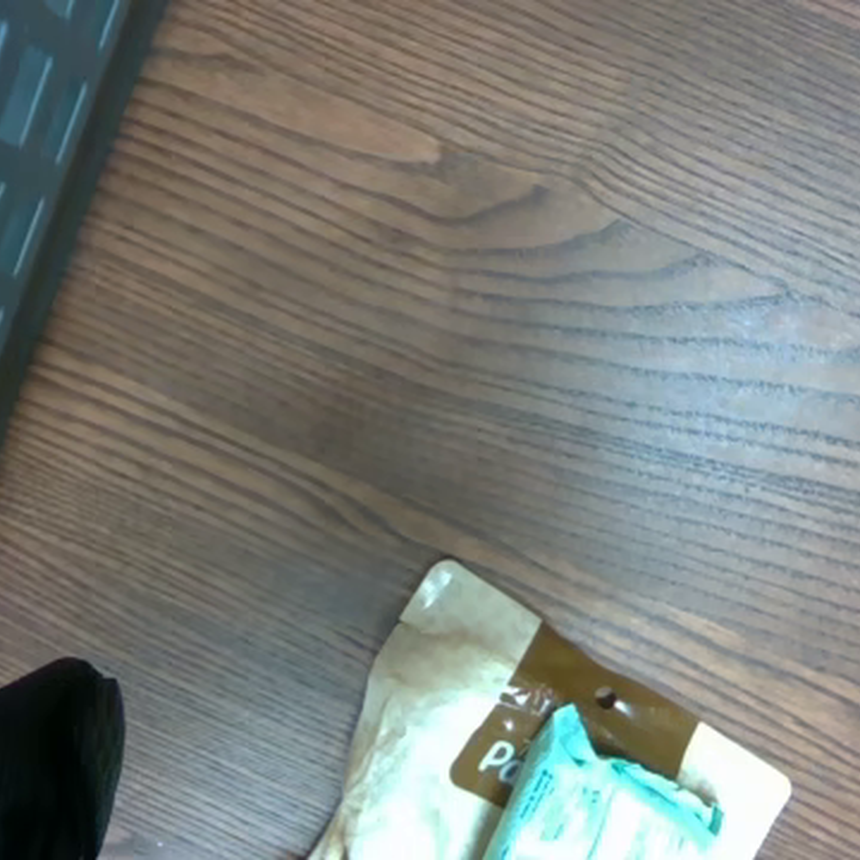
remaining TCP advance to the teal packet at x=598, y=811? I need it in m.

0.099 m.

Q: in the gripper frame, how should the end effector translate to align with the teal packet at x=598, y=811? I need it in m.

Right: 0.037 m, down: 0.146 m.

